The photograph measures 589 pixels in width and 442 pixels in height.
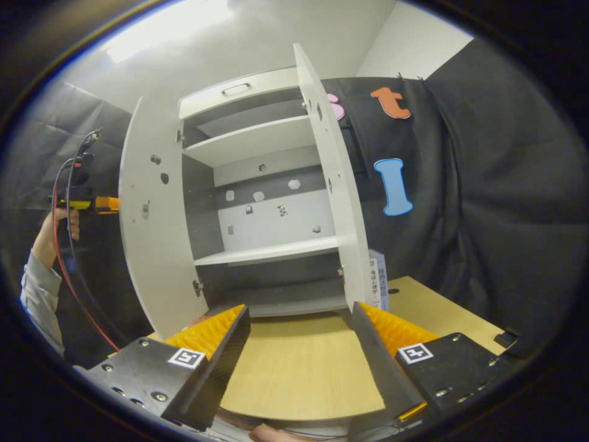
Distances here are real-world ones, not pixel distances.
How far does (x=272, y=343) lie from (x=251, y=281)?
1.212 ft

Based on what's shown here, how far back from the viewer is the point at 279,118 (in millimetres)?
755

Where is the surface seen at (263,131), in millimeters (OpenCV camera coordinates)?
(-106, -345, 600)

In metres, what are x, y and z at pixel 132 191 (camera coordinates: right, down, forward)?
(-0.386, -0.082, 0.346)

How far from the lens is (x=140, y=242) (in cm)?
35.9

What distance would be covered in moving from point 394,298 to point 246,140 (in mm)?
905

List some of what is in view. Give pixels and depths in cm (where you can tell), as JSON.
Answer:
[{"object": "wooden board", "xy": [297, 368], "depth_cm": 38.7}, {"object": "cabinet", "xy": [261, 141], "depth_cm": 67.4}, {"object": "shelves", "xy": [266, 252]}, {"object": "small upright box", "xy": [378, 279], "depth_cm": 55.9}]

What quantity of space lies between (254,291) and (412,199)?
2.868 feet

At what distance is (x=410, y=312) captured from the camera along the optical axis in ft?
1.752

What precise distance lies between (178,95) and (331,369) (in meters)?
1.150

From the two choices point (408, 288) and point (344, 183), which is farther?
point (408, 288)

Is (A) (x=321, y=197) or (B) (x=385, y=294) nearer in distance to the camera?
(B) (x=385, y=294)

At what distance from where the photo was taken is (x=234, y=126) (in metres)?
0.749

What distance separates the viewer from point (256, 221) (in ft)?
2.715

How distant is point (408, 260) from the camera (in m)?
0.848

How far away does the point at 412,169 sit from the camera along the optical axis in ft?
2.610

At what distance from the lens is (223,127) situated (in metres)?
0.741

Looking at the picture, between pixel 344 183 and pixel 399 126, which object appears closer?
pixel 344 183
